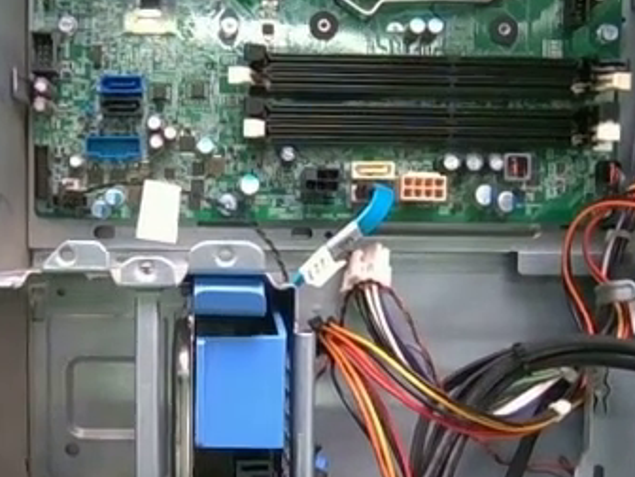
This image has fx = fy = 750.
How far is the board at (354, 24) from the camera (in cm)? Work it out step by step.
True span ≈ 24.5 cm
Edge pixels: (33, 23), (621, 26)
Span in the image = √((621 - 33)² + (26 - 23)²) = 588 px
Distance from the camera = focal length × true span / span in the image = 750 × 24.5 / 588 = 31.2 cm
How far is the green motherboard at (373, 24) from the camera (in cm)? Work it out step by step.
True span ≈ 24.5 cm
Edge pixels: (33, 22), (621, 26)
Span in the image = √((621 - 33)² + (26 - 22)²) = 588 px
Distance from the camera = focal length × true span / span in the image = 750 × 24.5 / 588 = 31.2 cm
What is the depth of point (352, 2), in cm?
30.9
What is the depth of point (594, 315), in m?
0.309
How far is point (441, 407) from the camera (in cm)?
25.4
